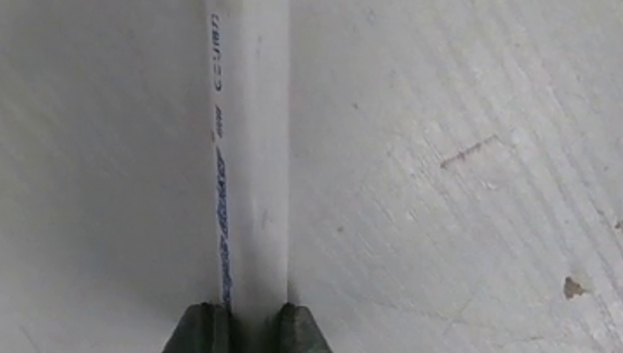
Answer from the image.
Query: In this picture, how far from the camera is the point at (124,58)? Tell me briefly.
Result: Looks like 129 mm.
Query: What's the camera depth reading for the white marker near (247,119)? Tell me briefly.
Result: Around 127 mm.
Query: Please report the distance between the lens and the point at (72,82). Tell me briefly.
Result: Roughly 131 mm.
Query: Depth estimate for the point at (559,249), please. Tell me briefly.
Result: Maybe 144 mm.
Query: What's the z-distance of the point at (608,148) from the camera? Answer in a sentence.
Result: That's 136 mm.
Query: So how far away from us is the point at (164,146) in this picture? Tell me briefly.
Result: 136 mm, roughly.
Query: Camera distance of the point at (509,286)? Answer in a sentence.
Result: It's about 148 mm away.
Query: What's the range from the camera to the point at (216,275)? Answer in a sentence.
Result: That's 147 mm.
